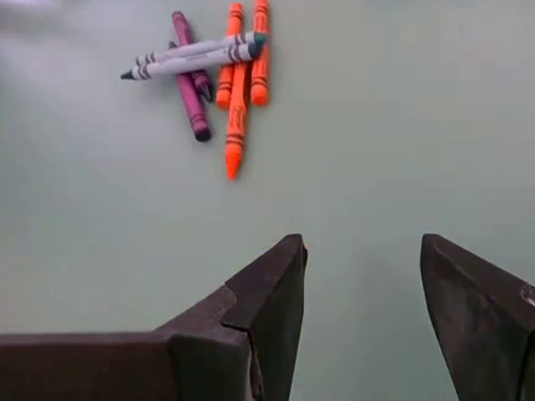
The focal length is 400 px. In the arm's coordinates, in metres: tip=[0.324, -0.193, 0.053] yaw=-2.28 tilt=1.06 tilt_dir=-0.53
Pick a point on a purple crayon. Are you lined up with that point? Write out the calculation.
Purple crayon: pixel (202, 80)
Where the gripper would land if lowered vertically: (389, 308)
Gap right in the image ≈ -0.088 m
Gap up in the image ≈ 0.132 m
Image right, in the arm's axes = (cos(yaw), sin(yaw)) = (cos(-2.28), sin(-2.28)) = (-0.651, -0.759)
Image up, in the arm's axes = (-sin(yaw), cos(yaw)) = (0.759, -0.651)
Move = gap right × image right + gap up × image up = -0.088 × (-0.651, -0.759) + 0.132 × (0.759, -0.651) = (0.157, -0.019) m
Target = tip + move = (0.324, -0.193) + (0.157, -0.019) = (0.481, -0.212) m
Distance to move = √(0.157² + (-0.019)²) = 0.158 m
Lined up (within 0.02 m)? 0.158 ≥ 0.02, so no
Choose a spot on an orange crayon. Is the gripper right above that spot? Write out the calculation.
Orange crayon: pixel (237, 10)
Where the gripper would land if lowered vertically: (389, 308)
Gap right in the image ≈ -0.070 m
Gap up in the image ≈ 0.186 m
Image right, in the arm's axes = (cos(yaw), sin(yaw)) = (cos(-2.28), sin(-2.28)) = (-0.651, -0.759)
Image up, in the arm's axes = (-sin(yaw), cos(yaw)) = (0.759, -0.651)
Move = gap right × image right + gap up × image up = -0.070 × (-0.651, -0.759) + 0.186 × (0.759, -0.651) = (0.187, -0.068) m
Target = tip + move = (0.324, -0.193) + (0.187, -0.068) = (0.511, -0.261) m
Distance to move = √(0.187² + (-0.068)²) = 0.199 m
Lined up (within 0.02 m)? 0.199 ≥ 0.02, so no
